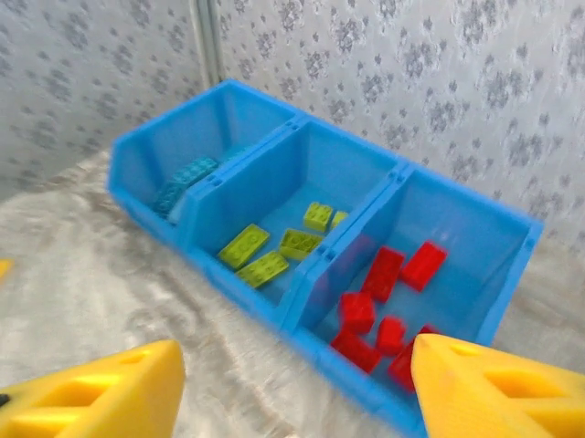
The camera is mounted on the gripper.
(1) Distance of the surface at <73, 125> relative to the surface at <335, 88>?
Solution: 455 mm.
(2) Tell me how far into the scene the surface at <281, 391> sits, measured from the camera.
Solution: 359 mm.
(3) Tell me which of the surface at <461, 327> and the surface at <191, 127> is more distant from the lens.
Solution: The surface at <191, 127>.
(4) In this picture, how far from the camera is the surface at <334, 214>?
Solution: 507 mm.
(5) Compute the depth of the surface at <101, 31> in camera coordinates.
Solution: 569 mm.
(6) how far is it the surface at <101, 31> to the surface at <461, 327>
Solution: 676 mm.
